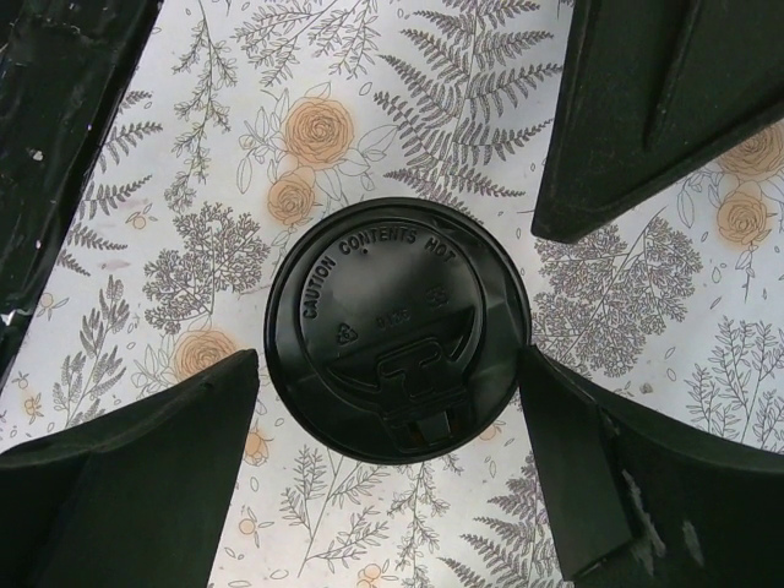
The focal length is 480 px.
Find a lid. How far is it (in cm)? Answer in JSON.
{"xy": [398, 325], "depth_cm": 15.0}
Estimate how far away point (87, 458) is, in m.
0.069
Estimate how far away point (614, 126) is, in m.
0.118
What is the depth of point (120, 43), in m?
0.278
